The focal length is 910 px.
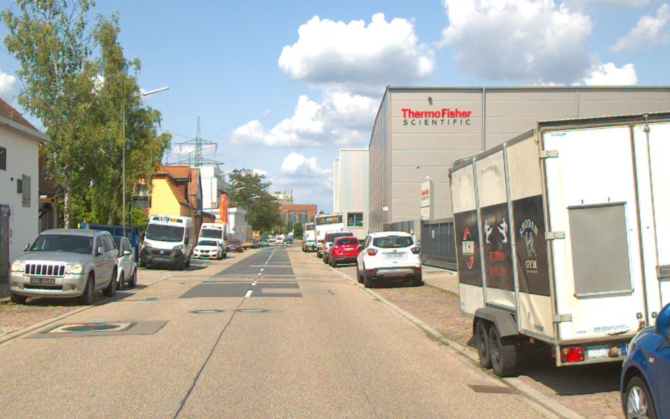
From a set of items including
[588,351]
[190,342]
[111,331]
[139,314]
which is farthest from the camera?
[139,314]

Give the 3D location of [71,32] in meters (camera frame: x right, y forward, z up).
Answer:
(-11.33, 38.80, 7.23)

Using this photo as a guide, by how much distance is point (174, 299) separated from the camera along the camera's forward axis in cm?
2328

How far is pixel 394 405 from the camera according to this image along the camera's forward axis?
8.72 metres

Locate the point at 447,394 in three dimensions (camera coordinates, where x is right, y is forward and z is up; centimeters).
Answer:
(117, 938, -182)

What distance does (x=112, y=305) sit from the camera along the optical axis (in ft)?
71.2

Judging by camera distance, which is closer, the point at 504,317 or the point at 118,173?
the point at 504,317

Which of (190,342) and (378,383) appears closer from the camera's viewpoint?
(378,383)

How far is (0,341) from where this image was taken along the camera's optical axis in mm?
14216

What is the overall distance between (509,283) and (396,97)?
161 ft

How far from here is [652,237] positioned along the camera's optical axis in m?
9.31

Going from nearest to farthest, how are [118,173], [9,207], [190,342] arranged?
[190,342]
[9,207]
[118,173]

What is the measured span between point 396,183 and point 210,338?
4571 centimetres

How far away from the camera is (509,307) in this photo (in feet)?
36.1

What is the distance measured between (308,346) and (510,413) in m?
5.22

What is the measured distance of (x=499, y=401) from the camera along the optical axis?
9.11 meters

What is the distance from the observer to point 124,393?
9.21 meters

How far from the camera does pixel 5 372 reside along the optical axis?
10.9m

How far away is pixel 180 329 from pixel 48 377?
5.00 meters

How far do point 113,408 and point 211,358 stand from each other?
11.3ft

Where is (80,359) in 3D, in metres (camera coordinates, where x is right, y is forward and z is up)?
(-3.38, 11.90, -1.90)

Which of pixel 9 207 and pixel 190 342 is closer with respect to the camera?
pixel 190 342

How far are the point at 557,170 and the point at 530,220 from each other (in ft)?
2.68
